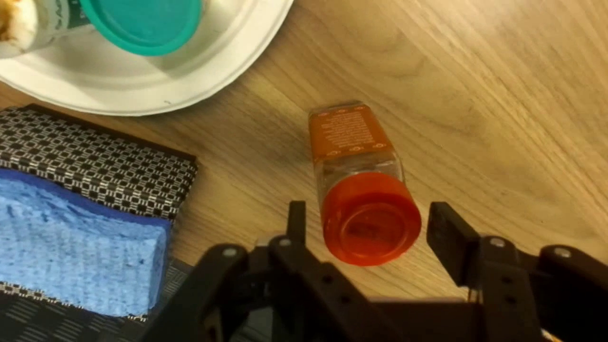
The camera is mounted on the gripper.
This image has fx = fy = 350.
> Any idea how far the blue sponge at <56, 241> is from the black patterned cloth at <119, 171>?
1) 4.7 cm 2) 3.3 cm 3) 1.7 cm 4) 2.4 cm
1
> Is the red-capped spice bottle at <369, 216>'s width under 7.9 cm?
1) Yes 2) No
1
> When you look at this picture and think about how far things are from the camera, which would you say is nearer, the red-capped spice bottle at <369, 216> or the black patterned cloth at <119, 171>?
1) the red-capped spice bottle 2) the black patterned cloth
1
